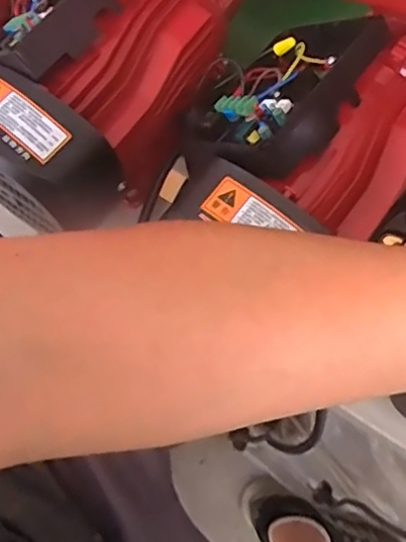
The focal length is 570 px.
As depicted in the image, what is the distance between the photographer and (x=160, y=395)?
0.225 m

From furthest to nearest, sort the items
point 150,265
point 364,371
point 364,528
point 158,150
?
1. point 364,528
2. point 158,150
3. point 364,371
4. point 150,265

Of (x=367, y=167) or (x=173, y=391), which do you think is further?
(x=367, y=167)

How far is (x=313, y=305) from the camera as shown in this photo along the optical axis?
0.226 meters

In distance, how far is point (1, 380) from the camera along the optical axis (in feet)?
0.696

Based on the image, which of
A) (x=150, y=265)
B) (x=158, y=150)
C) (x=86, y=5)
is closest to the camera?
(x=150, y=265)

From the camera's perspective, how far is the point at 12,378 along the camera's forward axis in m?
0.213

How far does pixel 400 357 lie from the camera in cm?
23.3

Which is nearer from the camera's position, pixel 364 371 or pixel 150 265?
pixel 150 265

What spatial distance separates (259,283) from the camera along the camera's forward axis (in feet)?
0.730

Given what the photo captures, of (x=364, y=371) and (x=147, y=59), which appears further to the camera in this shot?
(x=147, y=59)

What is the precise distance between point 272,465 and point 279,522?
0.365 feet

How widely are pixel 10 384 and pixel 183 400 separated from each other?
0.210 feet

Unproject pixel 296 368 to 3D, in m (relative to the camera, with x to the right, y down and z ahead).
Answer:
(0.035, 0.035, 0.227)

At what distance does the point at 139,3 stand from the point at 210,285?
0.235m

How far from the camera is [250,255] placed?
0.226 metres

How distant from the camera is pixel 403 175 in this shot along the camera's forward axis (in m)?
0.350

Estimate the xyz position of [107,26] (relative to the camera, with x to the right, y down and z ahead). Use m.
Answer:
(-0.062, -0.159, 0.349)

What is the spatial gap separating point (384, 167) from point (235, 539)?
0.887 metres

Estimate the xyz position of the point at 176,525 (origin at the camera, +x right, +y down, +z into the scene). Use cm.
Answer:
(-2.6, 22.7, 57.0)

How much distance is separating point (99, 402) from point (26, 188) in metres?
0.162

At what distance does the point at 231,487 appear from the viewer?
3.566 feet

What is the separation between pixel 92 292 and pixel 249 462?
947 mm
